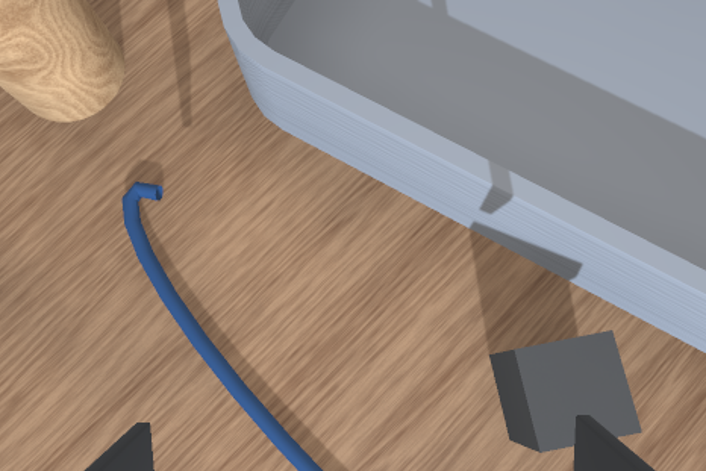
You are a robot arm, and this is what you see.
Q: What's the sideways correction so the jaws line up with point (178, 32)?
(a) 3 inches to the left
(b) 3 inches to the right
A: (a) 3 inches to the left
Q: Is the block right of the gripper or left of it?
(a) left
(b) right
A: (b) right
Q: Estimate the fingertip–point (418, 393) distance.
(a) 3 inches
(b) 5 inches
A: (a) 3 inches
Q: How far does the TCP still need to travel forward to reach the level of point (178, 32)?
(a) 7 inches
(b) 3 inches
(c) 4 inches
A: (c) 4 inches
